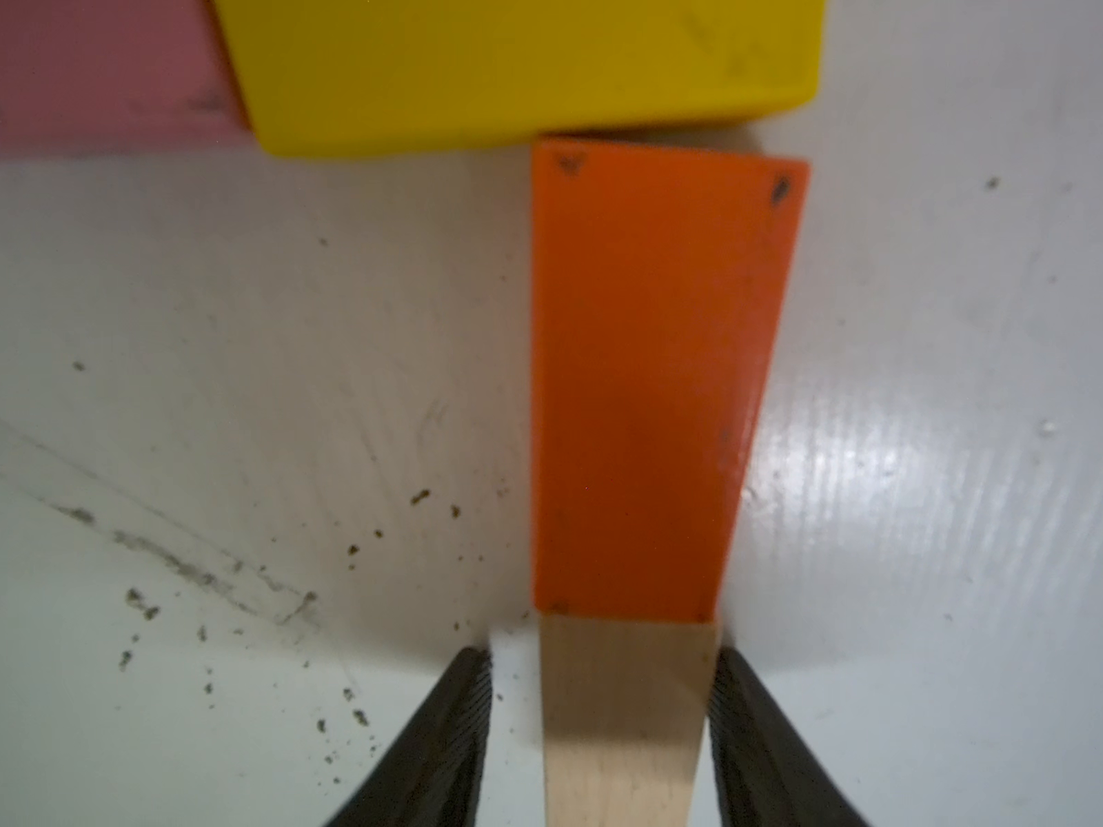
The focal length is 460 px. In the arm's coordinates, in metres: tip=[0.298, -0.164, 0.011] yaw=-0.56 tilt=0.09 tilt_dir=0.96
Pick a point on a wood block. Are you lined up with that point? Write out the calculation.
Wood block: pixel (621, 717)
Where the gripper would land: (600, 671)
Offset right in the image: about 0.003 m
Offset up in the image: about 0.007 m (measured parallel to the ground, though from here the point appears below the landing spot)
Image right, in the arm's axes = (cos(yaw), sin(yaw)) = (cos(-0.56), sin(-0.56)) = (0.847, -0.531)
Image up, in the arm's axes = (-sin(yaw), cos(yaw)) = (0.531, 0.847)
Move = offset right * image right + offset up * image up = 0.003 * (0.847, -0.531) + 0.007 * (0.531, 0.847) = (0.006, 0.004) m
Goal = tip + move = (0.298, -0.164) + (0.006, 0.004) = (0.304, -0.160) m
Distance to move = sqrt(0.006^2 + 0.004^2) = 0.007 m
Lined up (within 0.02 m)? 0.007 < 0.02, so yes
